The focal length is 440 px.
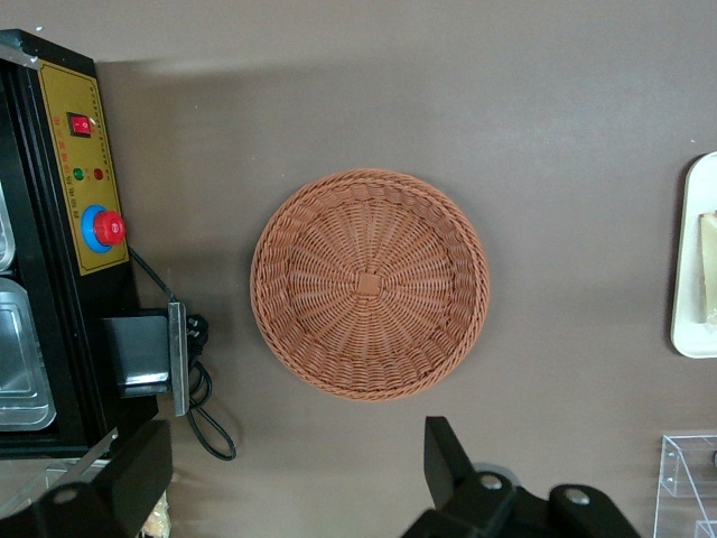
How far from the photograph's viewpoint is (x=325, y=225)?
1.835 ft

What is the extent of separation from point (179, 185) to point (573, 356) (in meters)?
0.582

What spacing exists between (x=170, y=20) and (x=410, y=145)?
0.333m

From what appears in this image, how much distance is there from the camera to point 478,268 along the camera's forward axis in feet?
1.698

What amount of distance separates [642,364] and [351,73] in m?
0.548

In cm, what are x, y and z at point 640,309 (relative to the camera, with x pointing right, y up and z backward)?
(37.2, -4.7, -57.6)

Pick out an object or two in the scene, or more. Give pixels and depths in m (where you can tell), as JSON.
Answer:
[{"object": "control box", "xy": [110, 228], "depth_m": 0.529}, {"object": "sandwich", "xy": [708, 262]}, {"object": "whole basket", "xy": [370, 281], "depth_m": 0.571}]

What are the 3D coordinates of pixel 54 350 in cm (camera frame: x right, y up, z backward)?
(-33.8, -8.3, -47.5)

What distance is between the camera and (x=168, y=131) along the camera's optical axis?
0.562m

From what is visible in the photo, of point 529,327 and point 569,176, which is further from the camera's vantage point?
point 529,327

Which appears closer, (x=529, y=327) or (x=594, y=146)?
(x=594, y=146)

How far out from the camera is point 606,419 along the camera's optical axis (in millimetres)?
613

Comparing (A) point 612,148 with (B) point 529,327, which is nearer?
(A) point 612,148

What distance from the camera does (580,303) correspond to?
1.899ft

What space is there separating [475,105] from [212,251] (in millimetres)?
391

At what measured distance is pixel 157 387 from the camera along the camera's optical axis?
56.9cm

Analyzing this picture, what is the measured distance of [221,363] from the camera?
0.630m

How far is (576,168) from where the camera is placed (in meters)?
0.541
